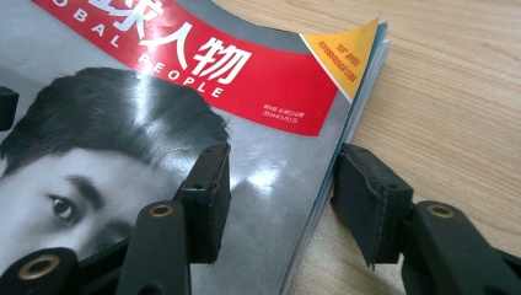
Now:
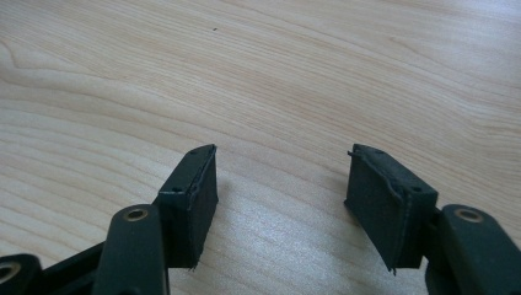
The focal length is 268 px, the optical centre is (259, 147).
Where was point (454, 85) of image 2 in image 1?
out of view
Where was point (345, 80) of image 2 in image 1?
[430, 92]
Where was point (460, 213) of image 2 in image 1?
on the gripper
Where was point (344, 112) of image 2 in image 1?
[429, 128]
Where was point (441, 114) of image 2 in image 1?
out of view
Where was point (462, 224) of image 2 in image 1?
on the gripper
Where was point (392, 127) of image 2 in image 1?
[487, 147]
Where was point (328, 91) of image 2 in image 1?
[410, 104]
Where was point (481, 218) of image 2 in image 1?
on the gripper
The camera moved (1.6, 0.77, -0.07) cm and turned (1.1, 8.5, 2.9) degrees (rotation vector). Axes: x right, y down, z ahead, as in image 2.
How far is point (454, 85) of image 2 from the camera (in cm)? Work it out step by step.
In image 1: out of view, so can't triangulate
Depth: about 13.9 cm
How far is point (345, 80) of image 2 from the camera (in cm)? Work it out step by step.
In image 1: (430, 92)
Lens distortion: small
With the camera's turn undone = (430, 92) rotated by (-1.1, -8.5, -2.9) degrees = (376, 94)
Shift in x = 376 - 345 = 31 px
Pixels from centre = 376 - 259 = 117 px
Depth = (focal length * move right - pixels from centre * move ahead) / shift = (268 * 1.6 - 117 * (-0.07)) / 31 = (428.8 - (-8.19)) / 31 = 436.99 / 31 = 14.1 cm
